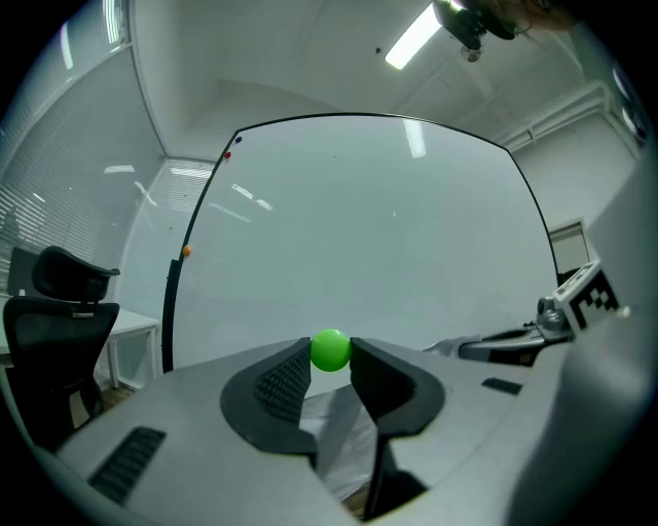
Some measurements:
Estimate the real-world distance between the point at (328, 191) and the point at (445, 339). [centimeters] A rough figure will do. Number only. 39
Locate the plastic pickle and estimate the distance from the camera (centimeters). not in frame
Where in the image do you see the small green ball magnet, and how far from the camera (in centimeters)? (330, 348), 11 centimetres
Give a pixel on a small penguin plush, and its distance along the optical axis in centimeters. not found
